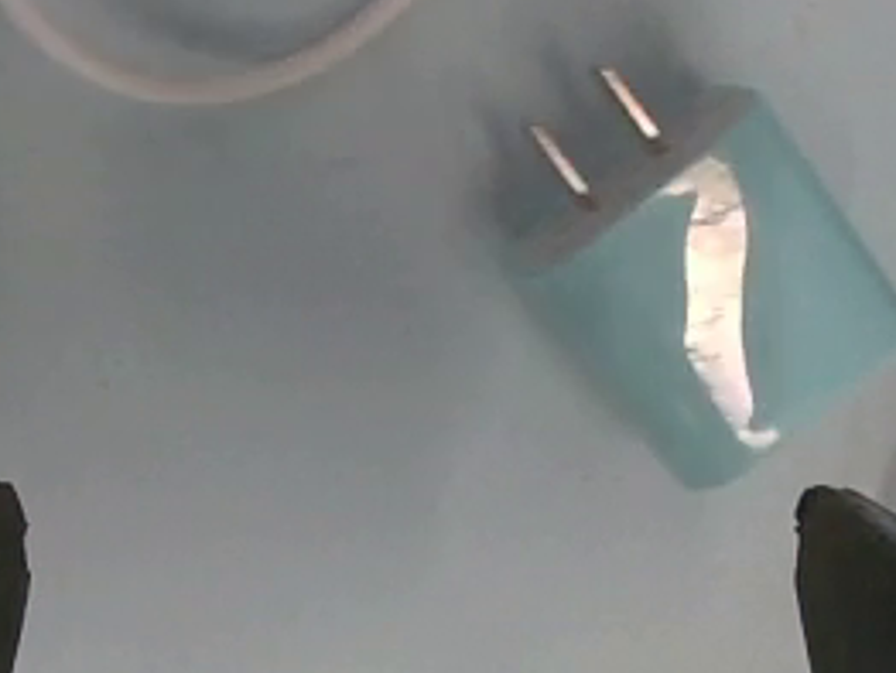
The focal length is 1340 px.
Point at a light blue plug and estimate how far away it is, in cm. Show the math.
Pixel: (702, 278)
Edges: (569, 355), (808, 166)
Size in pixels = √((808 − 569)² + (355 − 166)²) = 305 px
True size ≈ 4.2 cm
Distance = focal length × true size ÷ size in pixels = 1340 × 4.2 ÷ 305 = 18.5 cm
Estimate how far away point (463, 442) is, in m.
0.21
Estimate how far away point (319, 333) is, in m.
0.20
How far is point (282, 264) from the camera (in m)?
0.20
